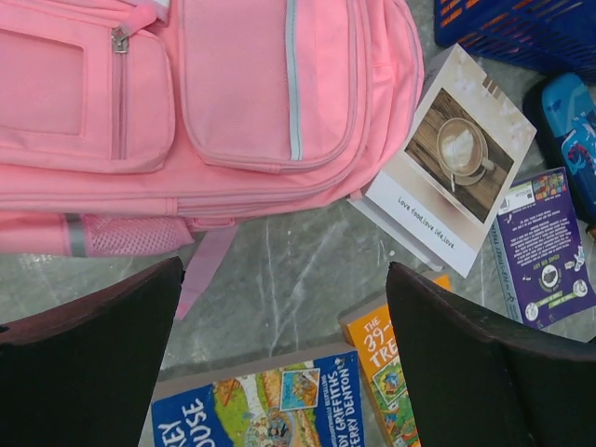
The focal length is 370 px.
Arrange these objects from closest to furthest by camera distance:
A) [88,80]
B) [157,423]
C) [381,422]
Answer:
[88,80]
[157,423]
[381,422]

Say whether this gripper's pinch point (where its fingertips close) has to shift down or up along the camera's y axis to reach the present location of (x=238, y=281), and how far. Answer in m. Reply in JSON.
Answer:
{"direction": "down", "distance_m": 0.037}

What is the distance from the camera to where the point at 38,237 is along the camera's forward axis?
241 mm

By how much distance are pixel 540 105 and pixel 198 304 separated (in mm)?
497

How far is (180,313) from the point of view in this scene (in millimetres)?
334

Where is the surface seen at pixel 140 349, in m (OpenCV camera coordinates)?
(-0.048, 0.038, 0.111)

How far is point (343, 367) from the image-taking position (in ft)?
1.19

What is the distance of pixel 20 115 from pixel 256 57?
0.579ft

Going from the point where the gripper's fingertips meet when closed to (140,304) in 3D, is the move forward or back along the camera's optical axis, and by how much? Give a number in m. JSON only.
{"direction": "back", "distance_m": 0.039}

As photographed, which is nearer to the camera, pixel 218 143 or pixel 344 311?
pixel 218 143

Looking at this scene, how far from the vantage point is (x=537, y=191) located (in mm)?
482

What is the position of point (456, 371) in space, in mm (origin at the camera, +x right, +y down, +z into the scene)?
(37, 33, 83)

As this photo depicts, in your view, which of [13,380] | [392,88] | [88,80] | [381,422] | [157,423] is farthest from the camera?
[381,422]

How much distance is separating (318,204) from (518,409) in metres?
0.28

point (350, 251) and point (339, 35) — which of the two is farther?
point (350, 251)

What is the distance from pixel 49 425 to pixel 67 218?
214 millimetres

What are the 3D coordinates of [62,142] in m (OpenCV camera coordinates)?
(-0.156, -0.055, 0.240)

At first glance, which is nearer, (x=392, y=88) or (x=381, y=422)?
(x=392, y=88)

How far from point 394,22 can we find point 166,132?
0.24 metres

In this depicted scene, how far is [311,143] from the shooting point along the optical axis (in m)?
0.31

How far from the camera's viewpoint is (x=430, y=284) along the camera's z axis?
0.383 ft

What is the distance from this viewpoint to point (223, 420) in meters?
0.32

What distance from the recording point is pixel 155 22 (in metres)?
0.28

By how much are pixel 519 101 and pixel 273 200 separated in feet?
1.37

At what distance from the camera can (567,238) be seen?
495 mm

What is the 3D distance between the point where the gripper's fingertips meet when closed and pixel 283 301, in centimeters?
23.1

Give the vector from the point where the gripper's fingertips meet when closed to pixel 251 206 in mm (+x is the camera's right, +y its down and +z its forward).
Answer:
(-31, -34, 154)
